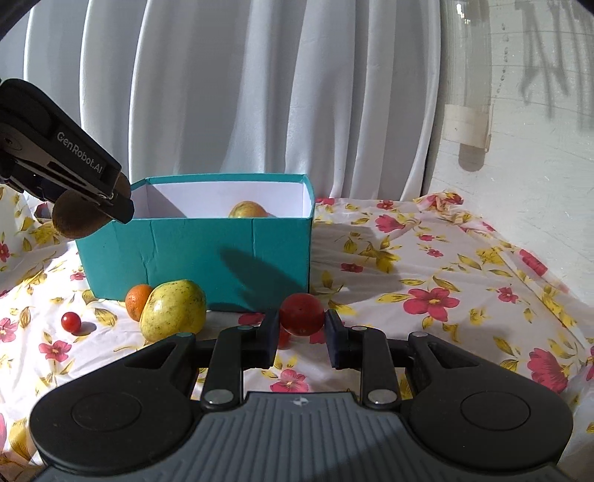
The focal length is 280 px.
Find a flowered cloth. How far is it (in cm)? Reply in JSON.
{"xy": [427, 260], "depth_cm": 41.7}
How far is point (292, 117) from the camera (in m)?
0.542
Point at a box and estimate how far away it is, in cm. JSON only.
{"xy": [193, 256], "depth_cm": 25.9}
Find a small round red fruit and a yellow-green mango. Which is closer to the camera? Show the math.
Small round red fruit: at (302, 314), depth: about 13.1 cm
Yellow-green mango: at (175, 315), depth: about 21.8 cm
Comparison: 13.1 < 21.8
Closer: small round red fruit
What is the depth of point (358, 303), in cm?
31.6
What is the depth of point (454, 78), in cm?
45.3
